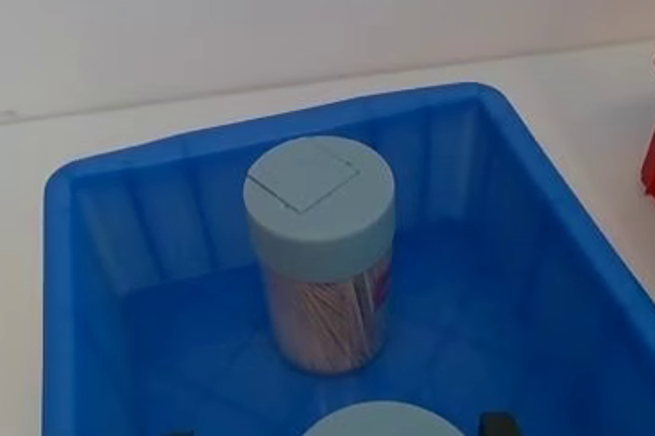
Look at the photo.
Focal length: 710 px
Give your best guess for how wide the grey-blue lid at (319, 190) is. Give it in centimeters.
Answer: My estimate is 4.4 cm.
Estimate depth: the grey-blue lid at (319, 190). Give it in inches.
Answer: The grey-blue lid at (319, 190) sits about 8.6 in away.
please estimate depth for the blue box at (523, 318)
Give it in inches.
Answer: The depth is 10.8 in.
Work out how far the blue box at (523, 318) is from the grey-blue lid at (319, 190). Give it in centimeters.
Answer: The distance is about 10.9 cm.
